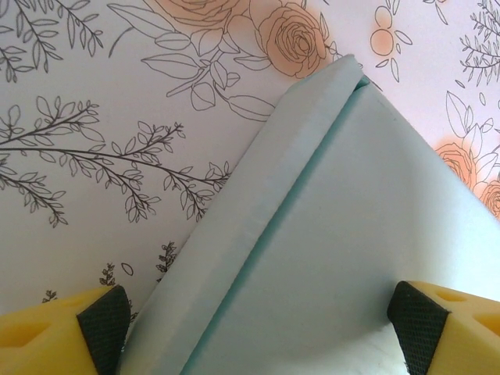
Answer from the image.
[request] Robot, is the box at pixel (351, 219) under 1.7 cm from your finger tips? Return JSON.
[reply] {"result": false}
